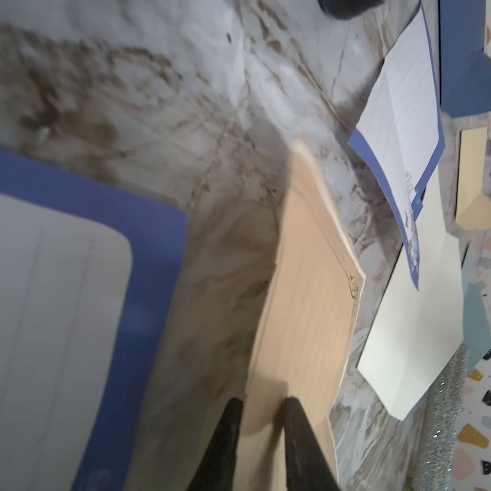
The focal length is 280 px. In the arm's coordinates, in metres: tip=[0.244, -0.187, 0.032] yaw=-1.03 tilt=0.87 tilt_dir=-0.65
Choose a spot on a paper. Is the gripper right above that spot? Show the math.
Paper: pixel (413, 340)
Spot straight below the gripper: (226, 385)
Gap right in the image ≈ 0.251 m
Gap up in the image ≈ -0.073 m, ignoring height (the point only appears above the landing spot because of the viewpoint)
Image right, in the arm's axes = (cos(yaw), sin(yaw)) = (cos(-1.03), sin(-1.03)) = (0.515, -0.857)
Image up, in the arm's axes = (-sin(yaw), cos(yaw)) = (0.857, 0.515)
Move = gap right × image right + gap up × image up = 0.251 × (0.515, -0.857) + (-0.073) × (0.857, 0.515) = (0.067, -0.253) m
New position = tip + move = (0.244, -0.187) + (0.067, -0.253) = (0.311, -0.440) m
Distance to move = √(0.067² + (-0.253)²) = 0.262 m
Lined up (within 0.02 m)? 0.262 ≥ 0.02, so no
